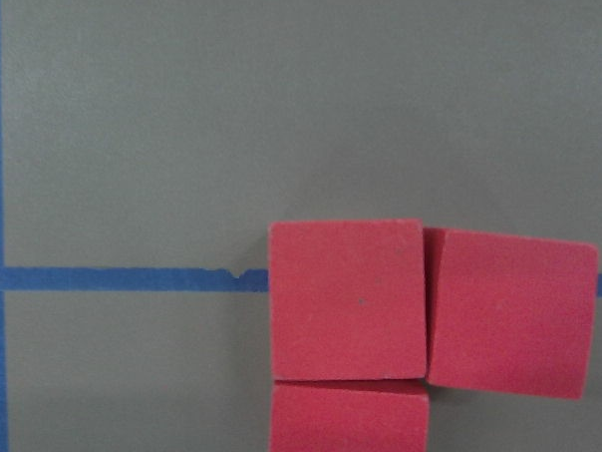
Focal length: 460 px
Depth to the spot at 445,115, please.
~7.7 inches
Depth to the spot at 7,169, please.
~7.6 inches
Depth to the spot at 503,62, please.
~7.7 inches
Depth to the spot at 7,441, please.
~7.7 inches
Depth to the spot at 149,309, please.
~7.7 inches
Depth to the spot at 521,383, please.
~5.7 inches
